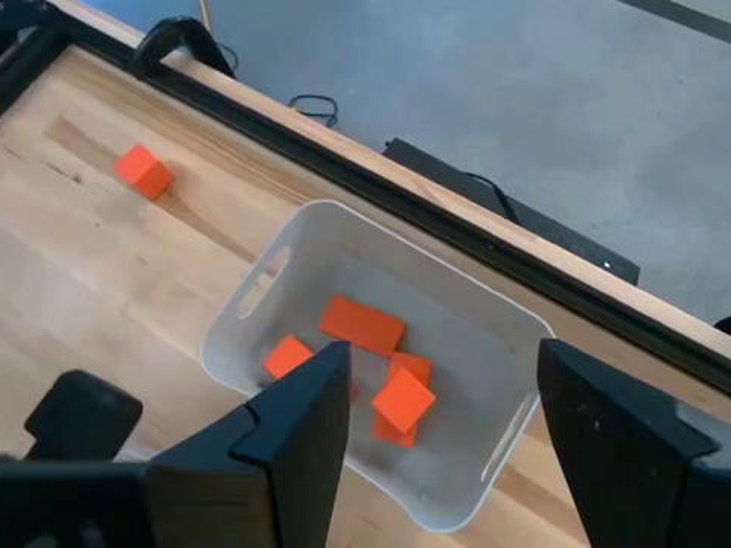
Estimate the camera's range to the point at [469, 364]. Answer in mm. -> 365
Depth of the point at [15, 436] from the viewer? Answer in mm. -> 397
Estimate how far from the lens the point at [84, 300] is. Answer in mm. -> 428
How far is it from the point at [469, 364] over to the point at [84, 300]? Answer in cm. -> 32.2
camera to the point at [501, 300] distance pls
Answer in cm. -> 30.1
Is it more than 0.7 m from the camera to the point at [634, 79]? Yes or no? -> Yes.
